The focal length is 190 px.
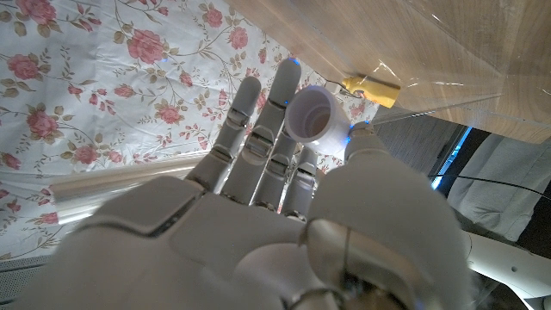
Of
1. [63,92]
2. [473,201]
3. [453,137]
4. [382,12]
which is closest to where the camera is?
[382,12]

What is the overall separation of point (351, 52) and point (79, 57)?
686 mm

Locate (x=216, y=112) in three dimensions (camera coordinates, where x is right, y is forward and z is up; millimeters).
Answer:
(-235, 722, 171)

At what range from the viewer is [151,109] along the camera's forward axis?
594 millimetres

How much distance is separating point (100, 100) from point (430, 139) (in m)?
2.252

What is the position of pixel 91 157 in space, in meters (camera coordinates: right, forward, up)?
(-0.544, 0.556, 0.012)

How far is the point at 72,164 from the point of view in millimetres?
539

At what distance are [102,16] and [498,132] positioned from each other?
1166 millimetres

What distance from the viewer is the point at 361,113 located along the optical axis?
1.206 metres

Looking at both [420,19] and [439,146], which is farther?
[439,146]

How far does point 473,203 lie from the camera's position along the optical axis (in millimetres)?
1010

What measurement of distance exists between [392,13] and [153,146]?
2.324 ft

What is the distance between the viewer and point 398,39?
0.373 meters

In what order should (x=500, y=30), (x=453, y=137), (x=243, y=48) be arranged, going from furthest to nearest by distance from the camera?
1. (x=453, y=137)
2. (x=243, y=48)
3. (x=500, y=30)

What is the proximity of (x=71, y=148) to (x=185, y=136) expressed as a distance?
29.1 cm

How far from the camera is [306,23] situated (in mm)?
473

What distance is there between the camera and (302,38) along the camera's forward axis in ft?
1.889

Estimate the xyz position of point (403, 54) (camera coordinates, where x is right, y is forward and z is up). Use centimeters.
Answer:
(27.1, 41.7, 21.5)

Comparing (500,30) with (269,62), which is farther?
(269,62)

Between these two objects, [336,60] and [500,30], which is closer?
[500,30]

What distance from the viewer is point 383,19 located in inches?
13.18

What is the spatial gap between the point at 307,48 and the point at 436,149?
1738mm

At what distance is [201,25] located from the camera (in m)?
0.580
